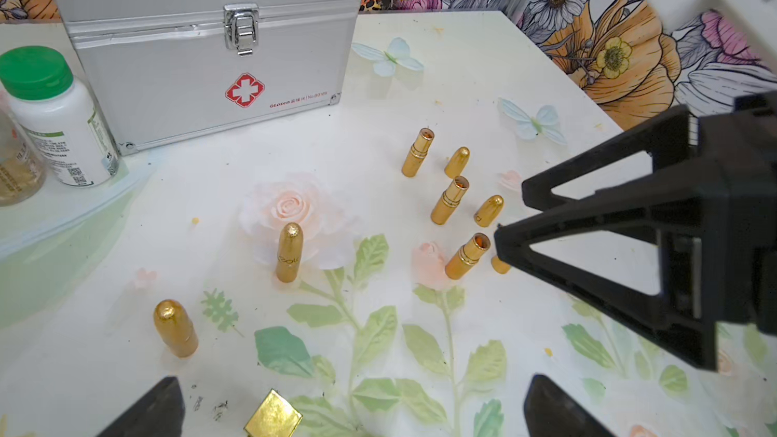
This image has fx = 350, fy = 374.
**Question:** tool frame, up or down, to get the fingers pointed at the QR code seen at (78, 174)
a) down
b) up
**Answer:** a

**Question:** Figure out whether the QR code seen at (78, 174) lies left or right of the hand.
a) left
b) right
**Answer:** a

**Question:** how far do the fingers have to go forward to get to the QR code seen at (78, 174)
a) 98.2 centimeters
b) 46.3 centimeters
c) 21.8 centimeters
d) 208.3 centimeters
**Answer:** c

